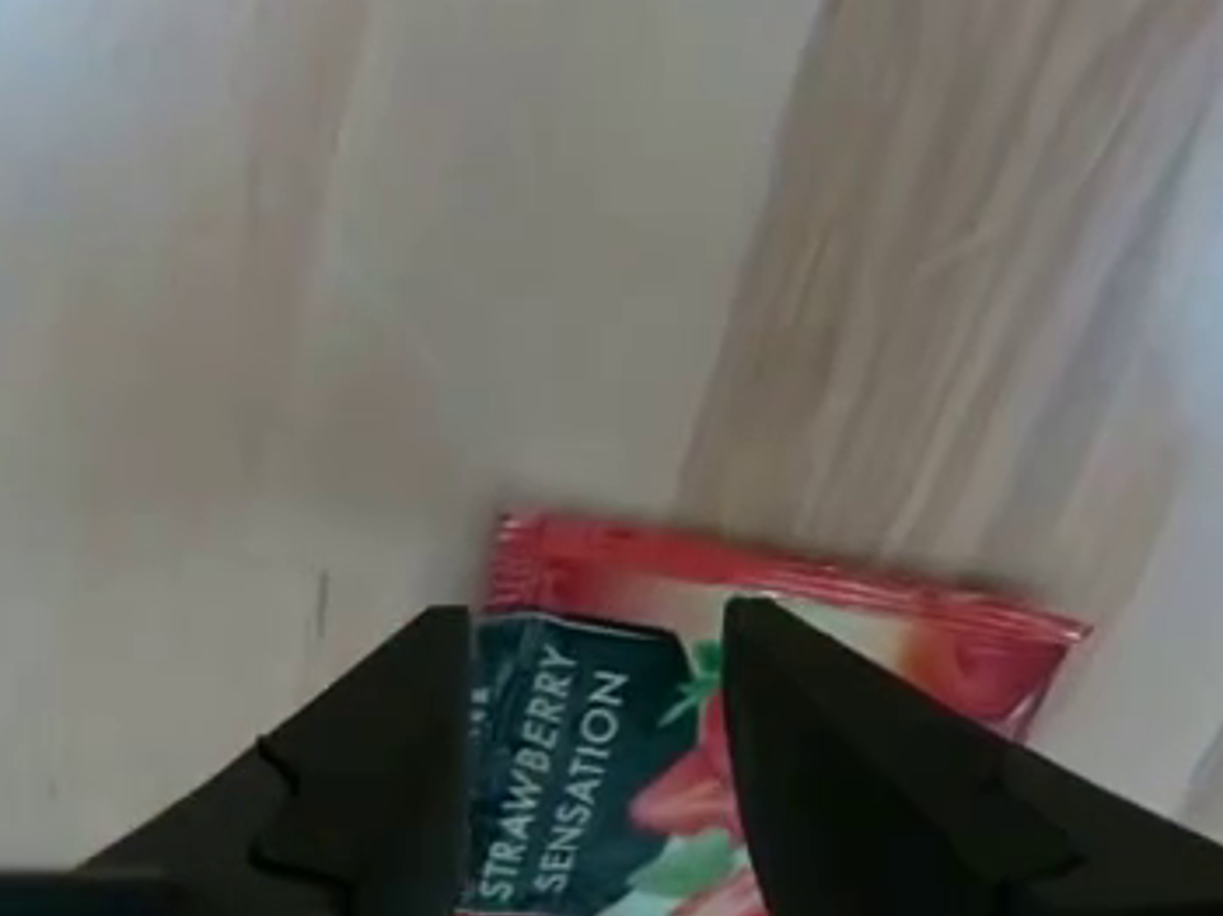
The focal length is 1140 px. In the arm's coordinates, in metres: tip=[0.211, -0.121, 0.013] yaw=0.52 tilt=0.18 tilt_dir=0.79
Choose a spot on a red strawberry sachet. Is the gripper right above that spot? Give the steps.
Red strawberry sachet: at (609, 910)
Where the gripper would land: (558, 571)
Offset right in the image ≈ 0.008 m
Offset up in the image ≈ -0.049 m
Image right, in the arm's axes = (cos(yaw), sin(yaw)) = (cos(0.52), sin(0.52)) = (0.868, 0.497)
Image up, in the arm's axes = (-sin(yaw), cos(yaw)) = (-0.497, 0.868)
Move = offset right × image right + offset up × image up = 0.008 × (0.868, 0.497) + (-0.049) × (-0.497, 0.868) = (0.031, -0.039) m
New position = tip + move = (0.211, -0.121) + (0.031, -0.039) = (0.242, -0.160) m
Length of the move = √(0.031² + (-0.039)²) = 0.050 m
Lined up (within 0.02 m)? 0.050 ≥ 0.02, so no
